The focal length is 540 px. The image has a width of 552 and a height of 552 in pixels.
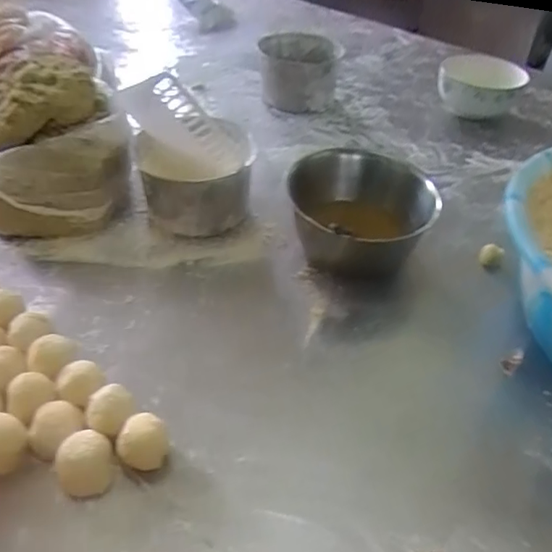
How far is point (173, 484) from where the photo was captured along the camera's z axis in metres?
0.44

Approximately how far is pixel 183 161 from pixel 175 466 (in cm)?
37.0

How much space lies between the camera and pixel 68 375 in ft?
1.55

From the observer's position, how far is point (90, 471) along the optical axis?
16.73 inches

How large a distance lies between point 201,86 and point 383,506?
0.79 metres

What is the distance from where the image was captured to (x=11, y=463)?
1.440 feet

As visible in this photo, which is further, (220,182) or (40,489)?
(220,182)

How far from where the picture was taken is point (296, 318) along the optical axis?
574 mm

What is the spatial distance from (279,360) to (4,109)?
1.416 feet

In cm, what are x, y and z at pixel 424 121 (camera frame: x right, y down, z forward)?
(27.7, -28.8, 100.1)

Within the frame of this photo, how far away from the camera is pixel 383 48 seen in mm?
1172

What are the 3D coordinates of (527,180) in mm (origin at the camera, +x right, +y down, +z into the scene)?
(265, -102, 568)

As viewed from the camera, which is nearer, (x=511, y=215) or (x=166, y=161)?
(x=511, y=215)

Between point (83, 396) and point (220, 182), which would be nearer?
point (83, 396)

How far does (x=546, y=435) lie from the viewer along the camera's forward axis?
0.49 metres

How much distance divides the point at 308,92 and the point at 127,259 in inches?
18.01

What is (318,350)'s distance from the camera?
55.8 cm

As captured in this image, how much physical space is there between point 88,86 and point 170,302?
293mm

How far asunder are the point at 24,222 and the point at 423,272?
47.8cm

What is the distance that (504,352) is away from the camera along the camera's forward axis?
0.56 m

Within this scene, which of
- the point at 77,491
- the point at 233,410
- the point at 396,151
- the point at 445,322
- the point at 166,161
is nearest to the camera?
the point at 77,491

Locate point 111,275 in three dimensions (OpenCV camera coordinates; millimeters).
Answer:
(-189, 0, 616)

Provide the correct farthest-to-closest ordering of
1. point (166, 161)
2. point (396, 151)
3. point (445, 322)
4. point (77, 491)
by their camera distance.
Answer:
point (396, 151) > point (166, 161) > point (445, 322) > point (77, 491)
